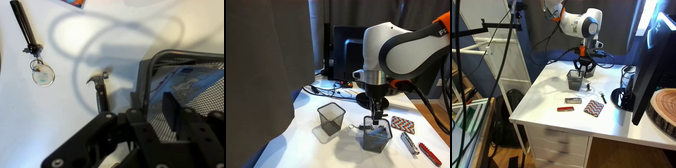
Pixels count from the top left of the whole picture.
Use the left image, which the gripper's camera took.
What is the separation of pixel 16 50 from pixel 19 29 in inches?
1.14

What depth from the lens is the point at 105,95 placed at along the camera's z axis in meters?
0.254

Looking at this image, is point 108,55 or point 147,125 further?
point 108,55

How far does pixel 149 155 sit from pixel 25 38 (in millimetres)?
228

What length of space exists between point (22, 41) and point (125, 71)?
15.2 cm

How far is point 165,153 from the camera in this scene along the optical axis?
7.7cm

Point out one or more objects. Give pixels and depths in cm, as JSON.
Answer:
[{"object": "black keychain stick", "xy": [23, 26], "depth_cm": 23.1}]

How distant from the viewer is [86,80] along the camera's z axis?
26.0 cm

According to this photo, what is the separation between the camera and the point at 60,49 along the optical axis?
0.816 ft

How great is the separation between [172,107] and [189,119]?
28 mm

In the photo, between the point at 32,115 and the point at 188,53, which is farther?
the point at 32,115

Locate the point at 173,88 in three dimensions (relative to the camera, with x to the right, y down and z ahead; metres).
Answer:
(0.070, 0.006, 0.192)

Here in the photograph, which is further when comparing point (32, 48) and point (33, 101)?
point (33, 101)

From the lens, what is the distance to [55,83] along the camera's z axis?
0.259 metres

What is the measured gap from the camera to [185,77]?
0.573 ft

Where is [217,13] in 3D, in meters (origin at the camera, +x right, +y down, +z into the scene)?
(0.155, -0.104, 0.246)

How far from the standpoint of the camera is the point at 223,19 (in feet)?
0.815

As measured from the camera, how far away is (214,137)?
0.292 feet
